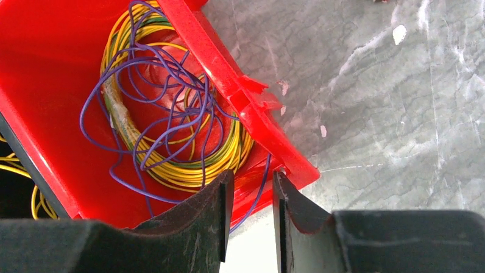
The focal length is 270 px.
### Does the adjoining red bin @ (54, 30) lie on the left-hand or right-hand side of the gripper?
Left.

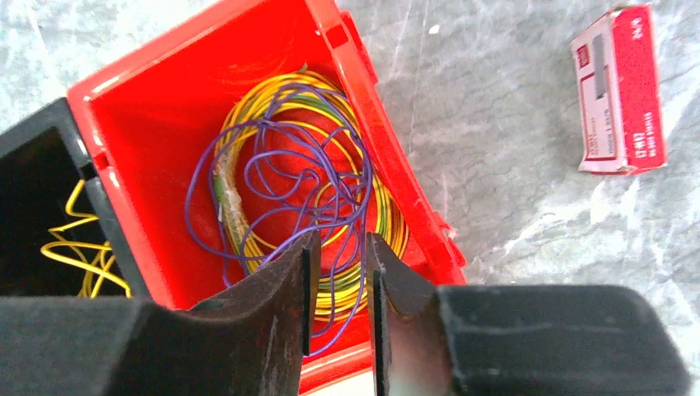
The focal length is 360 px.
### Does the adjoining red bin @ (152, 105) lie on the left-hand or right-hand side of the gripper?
Left.

